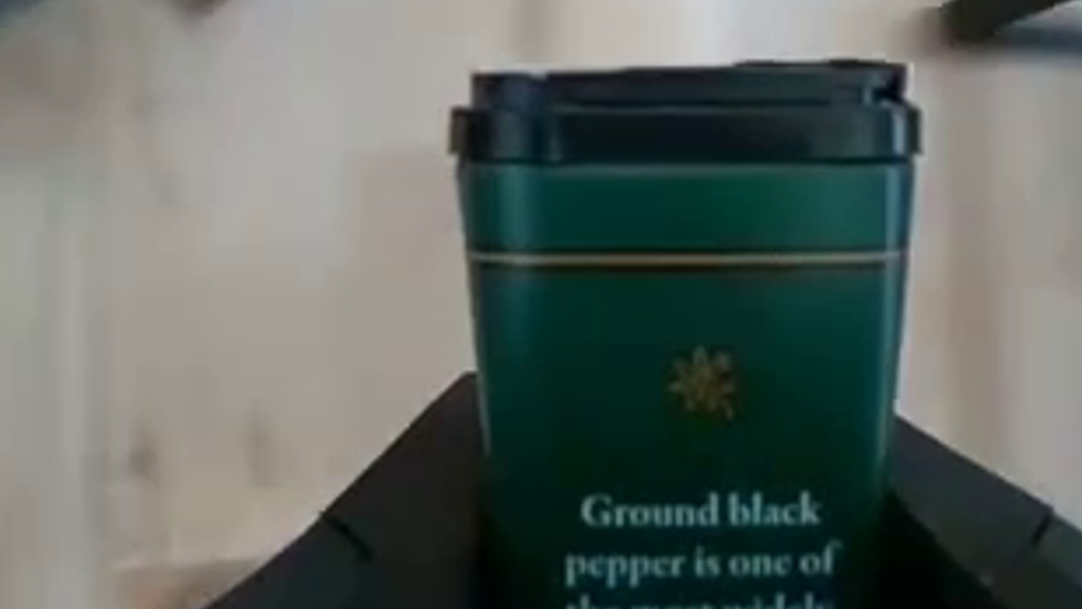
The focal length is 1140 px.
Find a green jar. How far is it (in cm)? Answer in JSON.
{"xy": [684, 194], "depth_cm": 6.6}
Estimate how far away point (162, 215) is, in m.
0.226
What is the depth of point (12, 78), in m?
0.219
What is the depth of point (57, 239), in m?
0.219
